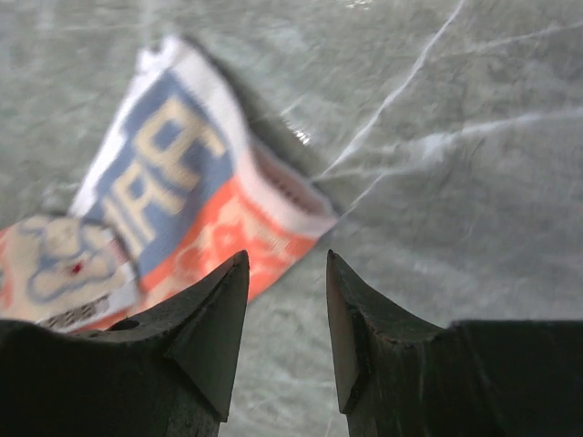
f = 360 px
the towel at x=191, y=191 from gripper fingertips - 3.0 inches.
